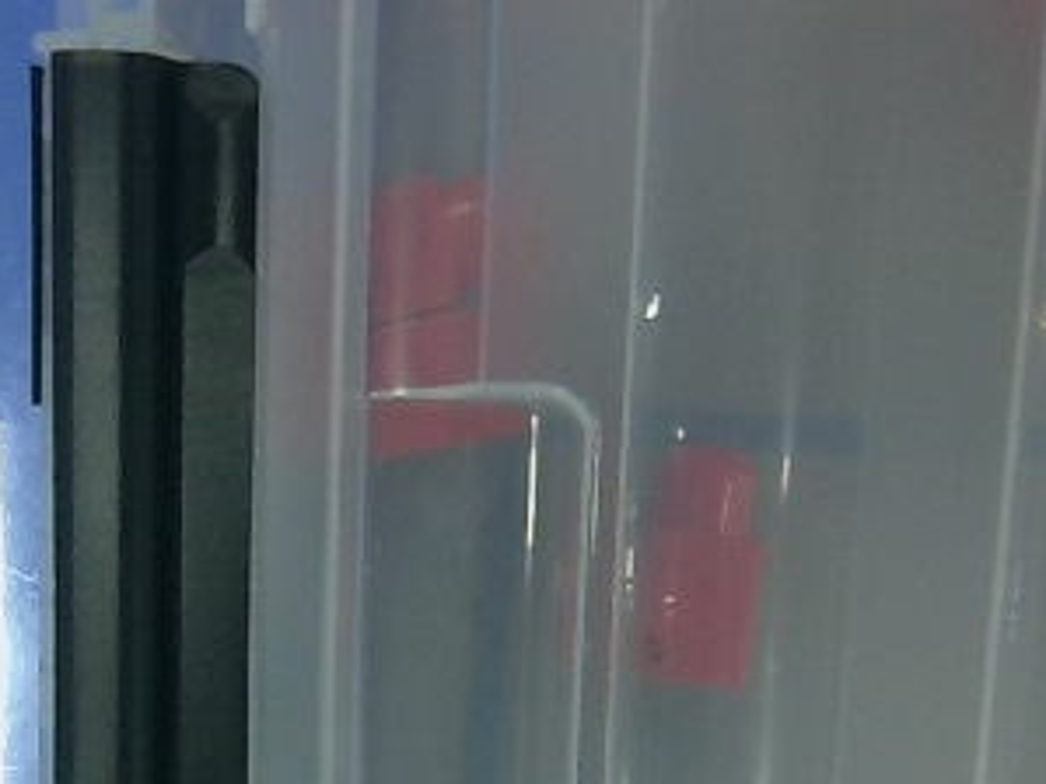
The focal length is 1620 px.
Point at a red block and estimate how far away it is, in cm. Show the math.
Position in the image: (697, 561)
Edge pixels: (688, 685), (716, 449)
Span in the image = √((716 − 688)² + (685 − 449)²) = 238 px
Actual span ≈ 6.1 cm
Distance = focal length × actual span ÷ span in the image = 1620 × 6.1 ÷ 238 = 41.5 cm
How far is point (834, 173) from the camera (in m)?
0.396
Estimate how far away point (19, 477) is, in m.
0.413
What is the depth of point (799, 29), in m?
0.390
